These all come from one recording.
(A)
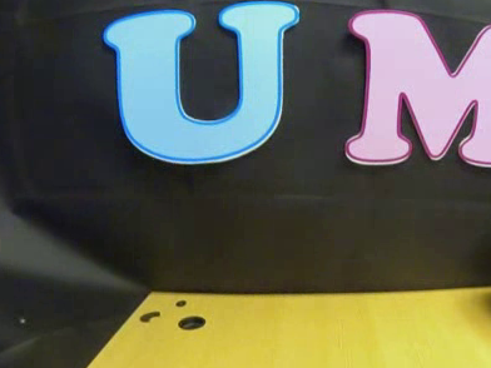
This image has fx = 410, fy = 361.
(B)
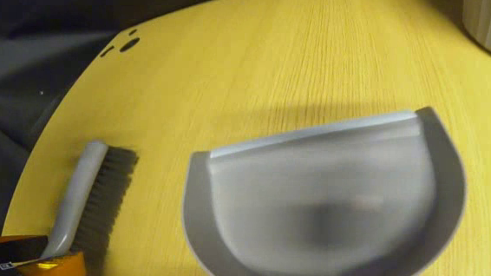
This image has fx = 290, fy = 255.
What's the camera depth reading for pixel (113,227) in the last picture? 22.3cm
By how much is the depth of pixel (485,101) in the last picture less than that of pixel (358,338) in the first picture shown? 25.5cm
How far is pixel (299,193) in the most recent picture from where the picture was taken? 17.0cm
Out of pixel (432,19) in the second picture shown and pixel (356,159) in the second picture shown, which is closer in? Pixel (356,159) in the second picture shown
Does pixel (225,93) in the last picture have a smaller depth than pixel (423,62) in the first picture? Yes
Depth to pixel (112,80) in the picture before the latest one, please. 48.4cm
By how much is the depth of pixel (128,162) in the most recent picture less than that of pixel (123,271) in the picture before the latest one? 31.6cm
